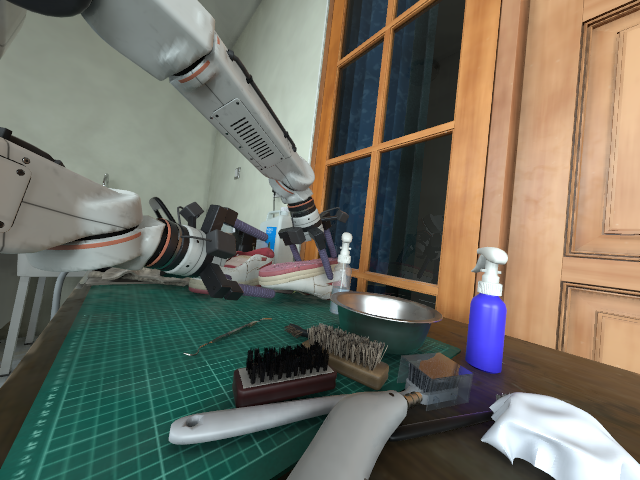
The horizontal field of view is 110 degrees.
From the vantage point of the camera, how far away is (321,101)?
3.394 ft

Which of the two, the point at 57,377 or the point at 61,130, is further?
the point at 61,130

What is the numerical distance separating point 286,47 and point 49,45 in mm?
1705

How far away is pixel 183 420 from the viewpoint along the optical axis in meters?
0.144

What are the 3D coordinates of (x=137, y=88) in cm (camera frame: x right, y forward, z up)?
(-152.7, 187.5, 126.8)

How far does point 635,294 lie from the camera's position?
0.398m

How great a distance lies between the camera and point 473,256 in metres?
0.530

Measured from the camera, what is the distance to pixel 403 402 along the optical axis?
0.175 m

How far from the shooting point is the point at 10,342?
1.171 meters

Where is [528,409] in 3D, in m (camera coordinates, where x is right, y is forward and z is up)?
(0.157, 0.169, -0.128)

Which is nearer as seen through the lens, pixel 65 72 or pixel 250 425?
pixel 250 425

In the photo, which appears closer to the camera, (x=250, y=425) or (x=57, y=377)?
(x=250, y=425)

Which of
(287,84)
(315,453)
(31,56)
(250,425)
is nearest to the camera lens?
(315,453)

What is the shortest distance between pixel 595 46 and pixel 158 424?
932 mm

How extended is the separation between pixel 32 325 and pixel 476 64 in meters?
2.662

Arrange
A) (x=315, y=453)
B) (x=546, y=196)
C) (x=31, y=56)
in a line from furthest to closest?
(x=31, y=56), (x=546, y=196), (x=315, y=453)

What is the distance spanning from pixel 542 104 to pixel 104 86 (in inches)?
104.87

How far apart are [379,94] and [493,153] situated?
0.456m

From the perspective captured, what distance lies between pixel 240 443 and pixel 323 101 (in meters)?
1.169

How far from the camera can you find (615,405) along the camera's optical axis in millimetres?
249

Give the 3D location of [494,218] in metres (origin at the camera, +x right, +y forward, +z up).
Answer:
(0.394, 0.506, 0.049)

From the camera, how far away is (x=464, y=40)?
597 millimetres

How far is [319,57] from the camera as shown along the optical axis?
1.075 m
